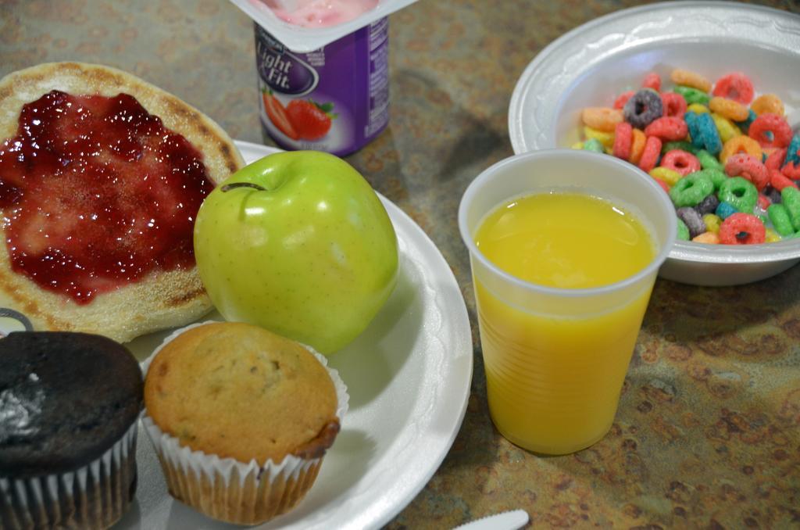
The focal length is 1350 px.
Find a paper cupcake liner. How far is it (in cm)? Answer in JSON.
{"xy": [233, 474], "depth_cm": 43.8}
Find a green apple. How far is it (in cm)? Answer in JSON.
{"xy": [297, 249], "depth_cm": 47.6}
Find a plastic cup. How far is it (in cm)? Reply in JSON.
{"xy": [559, 324], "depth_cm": 44.1}
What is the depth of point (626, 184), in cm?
46.6
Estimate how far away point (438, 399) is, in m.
0.48
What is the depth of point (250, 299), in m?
0.48
